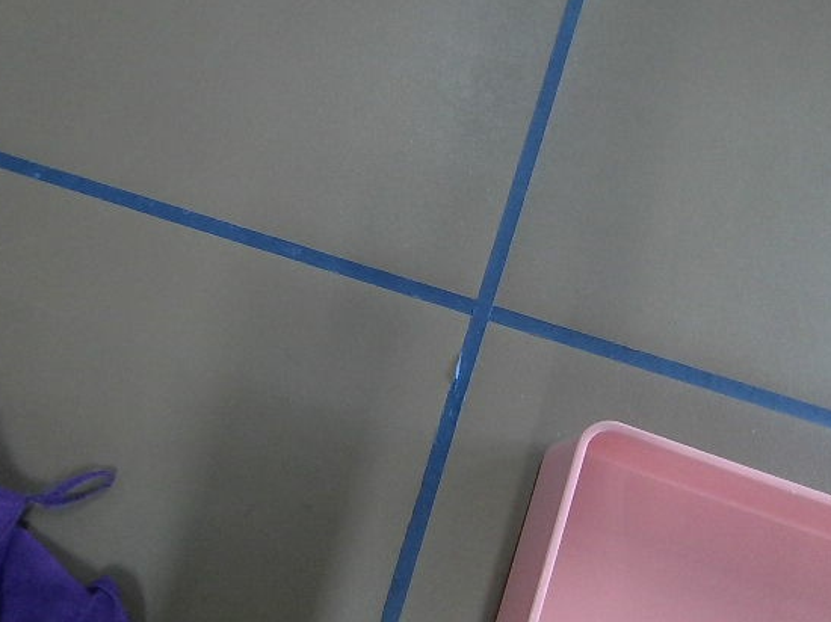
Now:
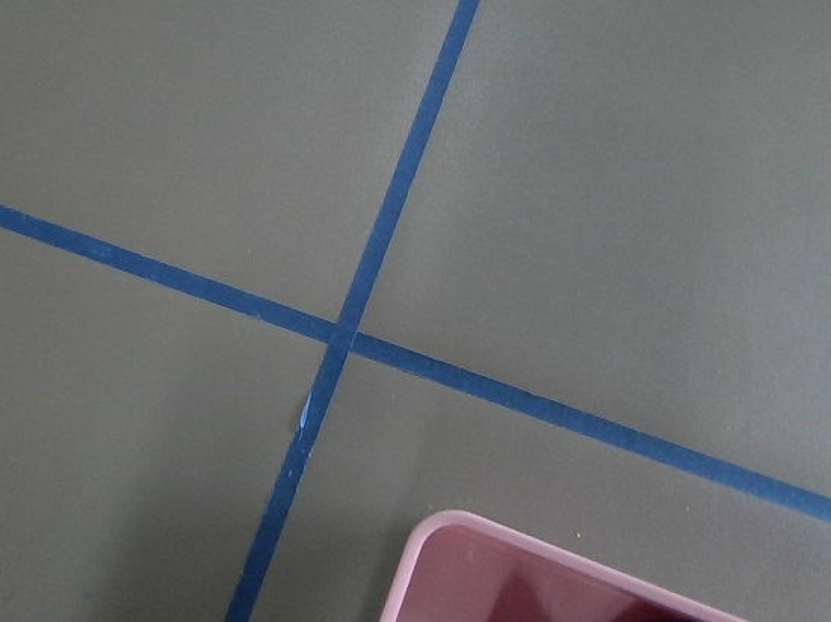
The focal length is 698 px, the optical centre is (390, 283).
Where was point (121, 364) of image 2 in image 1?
[316, 336]
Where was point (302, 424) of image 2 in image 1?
[457, 376]
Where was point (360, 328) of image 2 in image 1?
[495, 303]
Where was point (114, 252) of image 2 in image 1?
[302, 251]
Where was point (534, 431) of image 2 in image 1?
[633, 376]
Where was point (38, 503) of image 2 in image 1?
[265, 440]
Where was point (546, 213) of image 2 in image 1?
[633, 208]
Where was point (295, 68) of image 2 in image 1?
[429, 100]
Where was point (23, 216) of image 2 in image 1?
[231, 226]
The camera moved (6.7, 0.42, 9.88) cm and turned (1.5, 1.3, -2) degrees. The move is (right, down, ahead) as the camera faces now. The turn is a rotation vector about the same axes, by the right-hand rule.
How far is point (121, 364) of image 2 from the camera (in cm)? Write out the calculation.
In image 1: (316, 336)
Lens distortion: small
Without the rotation = (316, 336) rotated by (-1.5, -1.3, 2) degrees = (298, 352)
Shift in x = 298 - 121 = 177 px
Pixels from centre = 298 - 390 = -92 px
Depth = (focal length × move right - pixels from centre × move ahead) / shift = (698 × 6.7 - (-92) × 9.88) / 177 = (4676.6 - (-908.96)) / 177 = 5585.56 / 177 = 31.6 cm
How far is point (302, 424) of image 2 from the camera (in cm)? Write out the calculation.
In image 1: (457, 376)
Lens distortion: small
Without the rotation = (457, 376) rotated by (-1.5, -1.3, 2) degrees = (438, 396)
Shift in x = 438 - 302 = 136 px
Pixels from centre = 438 - 390 = 48 px
Depth = (focal length × move right - pixels from centre × move ahead) / shift = (698 × 6.7 - 48 × 9.88) / 136 = (4676.6 - 474.24) / 136 = 4202.36 / 136 = 30.9 cm
